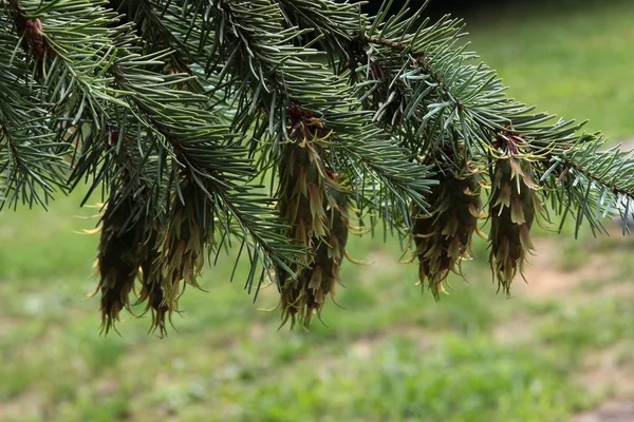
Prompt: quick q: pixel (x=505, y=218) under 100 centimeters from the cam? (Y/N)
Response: Y

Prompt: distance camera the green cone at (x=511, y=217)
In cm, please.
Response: 61.9 centimeters

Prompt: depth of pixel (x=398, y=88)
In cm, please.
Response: 65.4 centimeters

